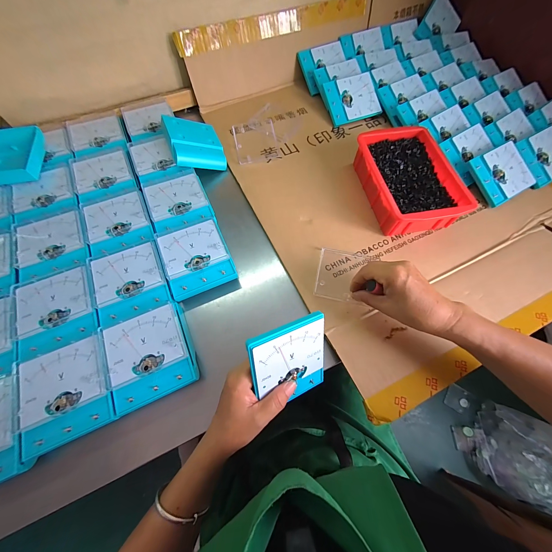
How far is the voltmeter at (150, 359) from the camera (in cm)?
32.2
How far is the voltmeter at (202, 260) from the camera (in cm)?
38.1
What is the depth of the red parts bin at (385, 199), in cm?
42.2
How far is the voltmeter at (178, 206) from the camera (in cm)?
42.7
